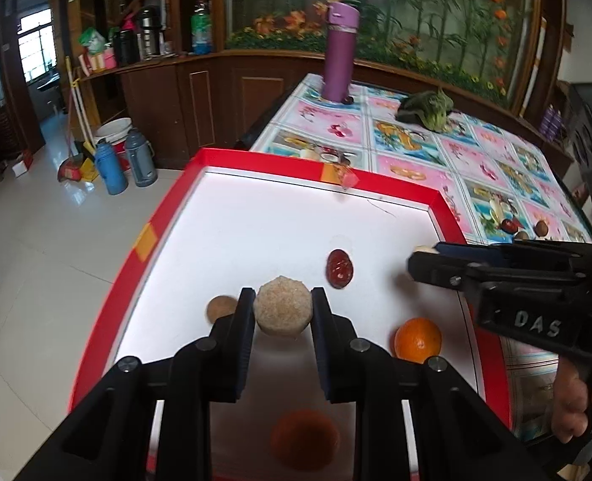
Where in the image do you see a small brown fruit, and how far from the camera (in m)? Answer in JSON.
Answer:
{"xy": [220, 308], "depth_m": 0.136}

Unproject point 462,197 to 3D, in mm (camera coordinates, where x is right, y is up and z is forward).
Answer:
(225, 55, 292)

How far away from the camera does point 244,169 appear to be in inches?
9.75

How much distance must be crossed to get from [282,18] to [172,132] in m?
0.88

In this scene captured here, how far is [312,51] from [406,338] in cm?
133.7

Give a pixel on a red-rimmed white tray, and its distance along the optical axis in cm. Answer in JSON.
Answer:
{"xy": [392, 189], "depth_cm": 25.0}

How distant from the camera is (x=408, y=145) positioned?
370 mm

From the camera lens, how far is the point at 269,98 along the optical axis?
1.22m

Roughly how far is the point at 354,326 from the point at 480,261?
0.09 metres

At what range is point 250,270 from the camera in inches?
7.04

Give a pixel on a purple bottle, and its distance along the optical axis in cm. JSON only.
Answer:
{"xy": [340, 53], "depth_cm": 39.9}

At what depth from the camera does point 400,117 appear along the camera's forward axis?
0.43 m

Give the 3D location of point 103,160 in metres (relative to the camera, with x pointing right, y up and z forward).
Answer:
(-1.072, 0.444, 1.108)

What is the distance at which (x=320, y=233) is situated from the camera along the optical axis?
21.3cm

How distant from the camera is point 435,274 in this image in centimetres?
12.7

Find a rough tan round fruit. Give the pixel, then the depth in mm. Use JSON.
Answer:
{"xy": [282, 311], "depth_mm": 92}

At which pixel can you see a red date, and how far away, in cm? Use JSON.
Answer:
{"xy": [338, 268], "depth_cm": 17.0}

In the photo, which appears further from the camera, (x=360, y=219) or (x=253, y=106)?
(x=253, y=106)

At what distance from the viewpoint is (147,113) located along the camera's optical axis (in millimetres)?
1185

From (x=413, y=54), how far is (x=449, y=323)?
54.50 inches

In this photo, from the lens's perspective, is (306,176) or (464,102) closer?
(306,176)

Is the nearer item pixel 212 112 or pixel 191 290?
pixel 191 290
